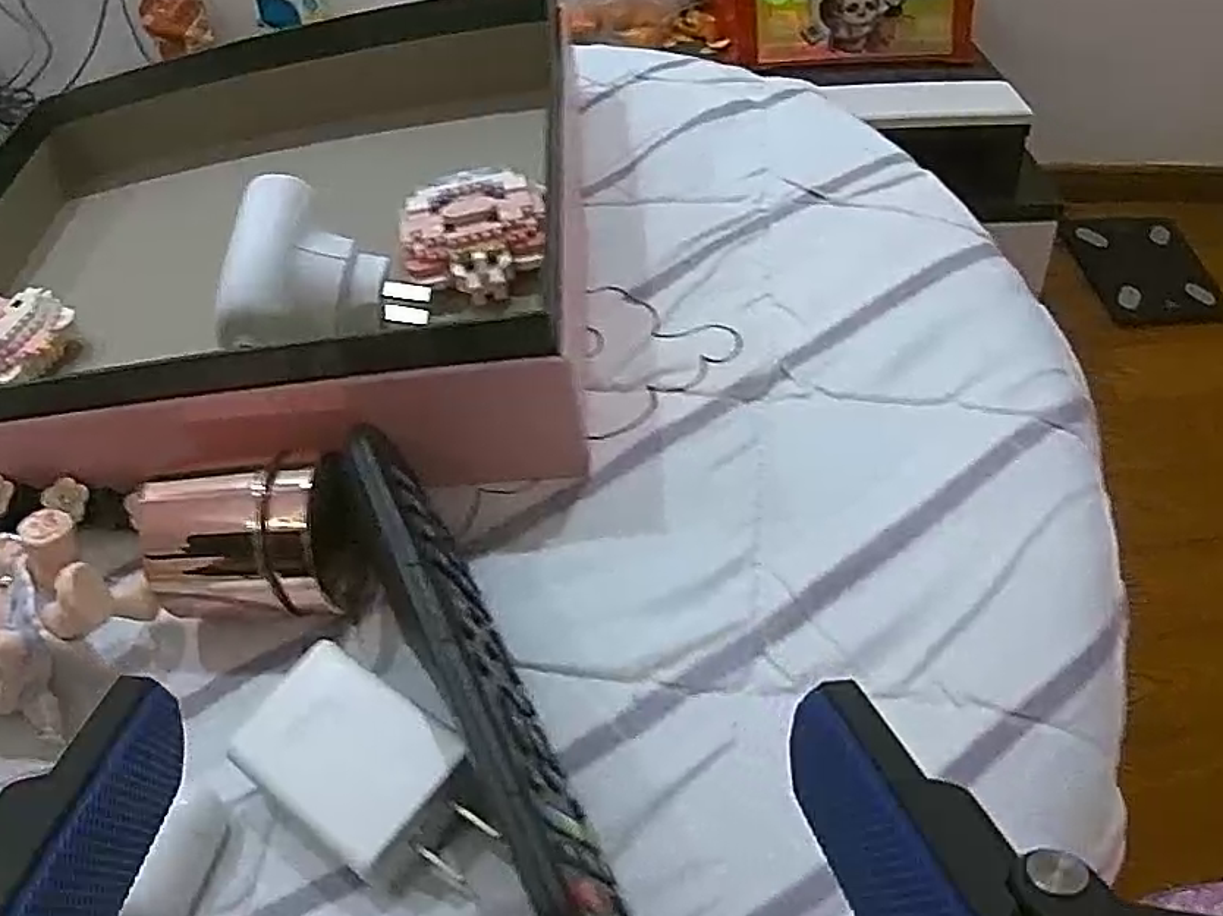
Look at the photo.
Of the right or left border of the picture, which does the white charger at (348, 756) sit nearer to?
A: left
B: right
A: left
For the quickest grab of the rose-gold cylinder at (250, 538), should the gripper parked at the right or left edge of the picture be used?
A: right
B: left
B: left
